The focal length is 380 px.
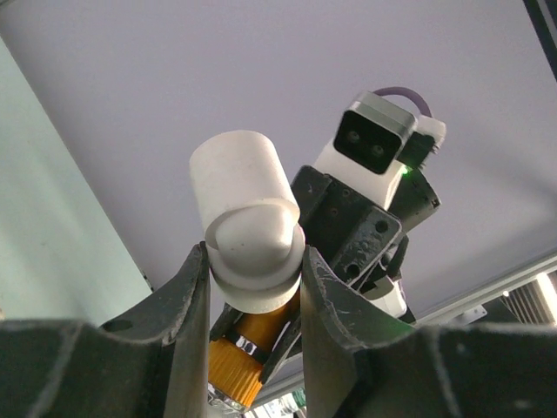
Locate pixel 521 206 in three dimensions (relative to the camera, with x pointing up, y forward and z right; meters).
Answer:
(0.005, 0.793, 0.508)

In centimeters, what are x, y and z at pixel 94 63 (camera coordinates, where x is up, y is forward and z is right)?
(30.9, 77.5, -39.0)

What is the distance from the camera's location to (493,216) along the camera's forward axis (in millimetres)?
796

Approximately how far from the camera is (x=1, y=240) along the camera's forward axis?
459mm

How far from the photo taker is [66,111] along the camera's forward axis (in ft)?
2.585

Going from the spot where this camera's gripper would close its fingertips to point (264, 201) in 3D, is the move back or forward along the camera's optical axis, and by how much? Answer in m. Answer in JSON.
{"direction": "back", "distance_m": 0.032}

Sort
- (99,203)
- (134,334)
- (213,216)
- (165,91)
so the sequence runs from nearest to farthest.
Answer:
(134,334), (213,216), (99,203), (165,91)

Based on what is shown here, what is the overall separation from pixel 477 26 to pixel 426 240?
44.0 cm

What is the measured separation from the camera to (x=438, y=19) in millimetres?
750

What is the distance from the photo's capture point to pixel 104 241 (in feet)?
2.230

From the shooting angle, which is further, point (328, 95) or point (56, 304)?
point (328, 95)

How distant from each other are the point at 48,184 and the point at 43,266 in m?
0.166

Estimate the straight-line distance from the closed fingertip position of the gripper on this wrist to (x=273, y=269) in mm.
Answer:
27

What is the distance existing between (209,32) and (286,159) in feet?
1.003

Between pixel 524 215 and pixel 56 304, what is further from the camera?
pixel 524 215

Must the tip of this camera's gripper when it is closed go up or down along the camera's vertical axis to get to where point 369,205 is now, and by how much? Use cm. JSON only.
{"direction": "up", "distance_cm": 2.0}

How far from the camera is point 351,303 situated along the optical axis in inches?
3.56

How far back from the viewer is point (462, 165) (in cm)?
78.6

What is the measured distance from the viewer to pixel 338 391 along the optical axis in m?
0.074

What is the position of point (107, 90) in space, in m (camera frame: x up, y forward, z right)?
(0.253, 0.782, -0.365)

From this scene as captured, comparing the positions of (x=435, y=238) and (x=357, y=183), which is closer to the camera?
(x=357, y=183)

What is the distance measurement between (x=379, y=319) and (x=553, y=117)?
0.893 meters

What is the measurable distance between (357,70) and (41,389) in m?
0.813

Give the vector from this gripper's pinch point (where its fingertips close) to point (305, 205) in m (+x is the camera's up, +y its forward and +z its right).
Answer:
(0.020, 0.090, 0.025)

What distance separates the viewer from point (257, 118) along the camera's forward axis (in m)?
0.787

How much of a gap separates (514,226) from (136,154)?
0.821 meters

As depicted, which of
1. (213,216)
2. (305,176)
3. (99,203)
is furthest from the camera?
(99,203)
